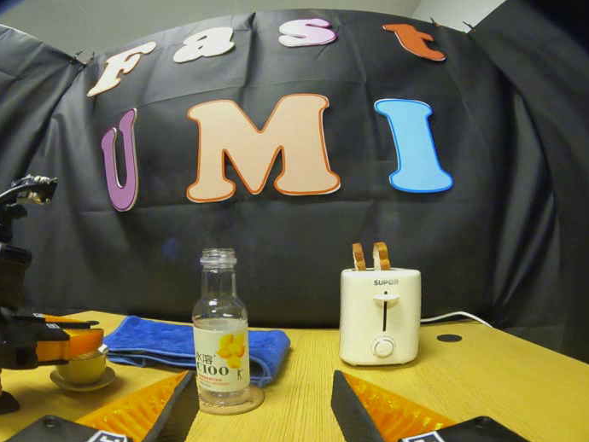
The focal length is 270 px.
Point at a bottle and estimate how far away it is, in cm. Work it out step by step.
Pixel: (219, 314)
Endpoints: (193, 328), (247, 326)
Size in the image = √((247 - 193)² + (328 - 326)²) = 54 px
Actual size ≈ 5.9 cm
Distance = focal length · actual size / size in the image = 270 · 5.9 / 54 = 29.5 cm
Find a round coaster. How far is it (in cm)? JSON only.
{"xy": [249, 404], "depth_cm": 28.0}
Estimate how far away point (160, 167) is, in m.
0.682
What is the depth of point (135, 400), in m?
0.101
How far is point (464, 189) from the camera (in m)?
0.527
